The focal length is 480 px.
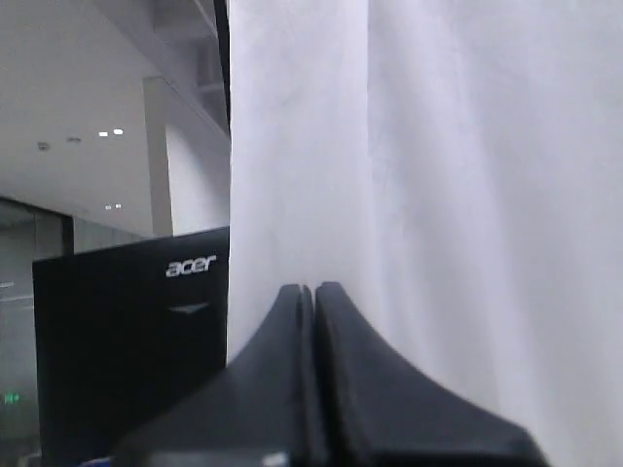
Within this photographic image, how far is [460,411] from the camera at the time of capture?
62 millimetres

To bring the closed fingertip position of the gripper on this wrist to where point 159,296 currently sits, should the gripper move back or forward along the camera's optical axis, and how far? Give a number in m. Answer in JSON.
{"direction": "forward", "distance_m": 0.561}

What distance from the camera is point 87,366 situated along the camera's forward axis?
0.689 meters

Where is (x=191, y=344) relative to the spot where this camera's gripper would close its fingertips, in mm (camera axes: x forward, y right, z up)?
(544, -165, -152)

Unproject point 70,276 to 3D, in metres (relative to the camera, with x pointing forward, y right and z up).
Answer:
(0.712, -0.352, -0.096)

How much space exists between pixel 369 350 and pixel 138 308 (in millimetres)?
663

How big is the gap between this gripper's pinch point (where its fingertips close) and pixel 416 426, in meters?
0.064

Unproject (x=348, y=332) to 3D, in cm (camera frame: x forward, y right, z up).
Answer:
(8.9, 0.7, -2.2)

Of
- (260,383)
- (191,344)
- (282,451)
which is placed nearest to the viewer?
(282,451)

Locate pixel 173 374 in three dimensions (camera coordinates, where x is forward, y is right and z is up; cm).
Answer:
(66.3, -18.7, -22.3)

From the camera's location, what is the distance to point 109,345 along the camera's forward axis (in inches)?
27.02

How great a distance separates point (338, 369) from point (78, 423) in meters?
0.742

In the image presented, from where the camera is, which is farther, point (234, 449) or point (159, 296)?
point (159, 296)

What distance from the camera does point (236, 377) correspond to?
7.4cm

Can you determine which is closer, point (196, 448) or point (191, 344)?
point (196, 448)

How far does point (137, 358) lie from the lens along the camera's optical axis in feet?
2.217

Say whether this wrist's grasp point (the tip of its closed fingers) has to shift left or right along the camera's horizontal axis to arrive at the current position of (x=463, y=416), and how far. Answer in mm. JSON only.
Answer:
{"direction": "right", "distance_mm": 17}

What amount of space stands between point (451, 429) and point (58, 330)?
2.517ft

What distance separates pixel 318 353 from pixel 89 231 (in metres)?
4.026

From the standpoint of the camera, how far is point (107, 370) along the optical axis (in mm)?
683

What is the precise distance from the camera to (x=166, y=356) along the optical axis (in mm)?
668

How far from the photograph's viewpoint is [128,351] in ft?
2.231

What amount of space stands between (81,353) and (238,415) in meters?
0.729

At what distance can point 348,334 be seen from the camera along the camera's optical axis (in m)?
0.088

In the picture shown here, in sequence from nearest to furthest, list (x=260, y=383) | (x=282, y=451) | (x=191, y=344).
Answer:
(x=282, y=451), (x=260, y=383), (x=191, y=344)

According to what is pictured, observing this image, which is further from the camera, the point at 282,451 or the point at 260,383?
the point at 260,383

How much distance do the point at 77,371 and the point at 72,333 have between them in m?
0.054
